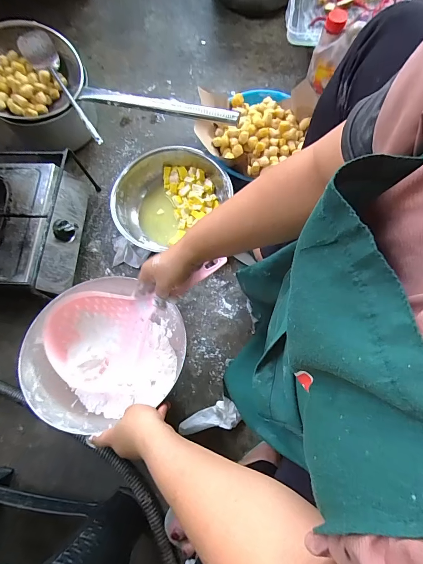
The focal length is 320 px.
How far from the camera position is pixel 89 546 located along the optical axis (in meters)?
0.42

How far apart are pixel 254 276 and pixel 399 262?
1.273 feet

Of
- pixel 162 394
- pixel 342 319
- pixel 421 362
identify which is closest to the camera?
pixel 421 362

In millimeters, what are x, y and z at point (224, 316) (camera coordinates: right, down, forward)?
(28, 75, 681)

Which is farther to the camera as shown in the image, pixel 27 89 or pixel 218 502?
pixel 27 89

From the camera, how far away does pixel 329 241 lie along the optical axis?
0.20m

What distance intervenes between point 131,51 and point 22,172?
0.54 meters

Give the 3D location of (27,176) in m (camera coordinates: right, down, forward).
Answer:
(-0.389, -0.223, 0.668)

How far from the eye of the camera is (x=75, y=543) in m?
0.41

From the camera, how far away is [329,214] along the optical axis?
0.617ft

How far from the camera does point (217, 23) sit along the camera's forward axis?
95.4 cm

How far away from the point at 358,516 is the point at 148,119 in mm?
916

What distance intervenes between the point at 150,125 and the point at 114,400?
0.69 metres

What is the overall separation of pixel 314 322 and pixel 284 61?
96.6cm

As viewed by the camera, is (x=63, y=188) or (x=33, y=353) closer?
(x=33, y=353)

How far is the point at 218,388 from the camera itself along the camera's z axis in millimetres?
635

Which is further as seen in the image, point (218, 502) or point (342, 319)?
point (218, 502)

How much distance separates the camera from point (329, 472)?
0.19m

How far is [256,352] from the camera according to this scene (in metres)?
0.63

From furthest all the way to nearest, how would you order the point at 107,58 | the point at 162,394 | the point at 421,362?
the point at 107,58 > the point at 162,394 > the point at 421,362

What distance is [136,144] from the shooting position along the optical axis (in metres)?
0.82

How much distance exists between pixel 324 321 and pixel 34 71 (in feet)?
2.92

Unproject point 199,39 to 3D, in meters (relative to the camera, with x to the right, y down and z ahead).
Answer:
(-0.034, -0.719, 0.937)
